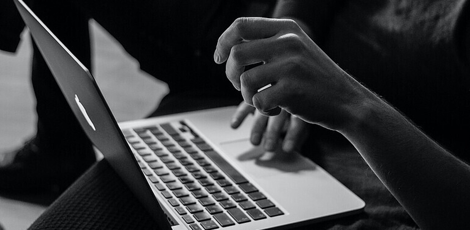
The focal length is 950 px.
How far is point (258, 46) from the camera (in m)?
0.932
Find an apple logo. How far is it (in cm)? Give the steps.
Position in the image: (84, 112)
Edge pixels: (75, 94), (95, 130)
Apparent size = sqrt((95 - 75)^2 + (130 - 94)^2) = 41 px
Real size ≈ 4.7 cm
Distance from the camera = focal length * real size / apparent size = 950 * 4.7 / 41 = 108.9 cm
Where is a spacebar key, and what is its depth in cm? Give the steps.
Position in the image: (226, 167)
Edge pixels: (207, 151), (244, 182)
Apparent size = sqrt((244 - 207)^2 + (182 - 151)^2) = 48 px
Real size ≈ 5.8 cm
Distance from the camera = focal length * real size / apparent size = 950 * 5.8 / 48 = 114.8 cm
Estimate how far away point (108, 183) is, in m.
1.108
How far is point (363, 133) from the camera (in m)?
0.953
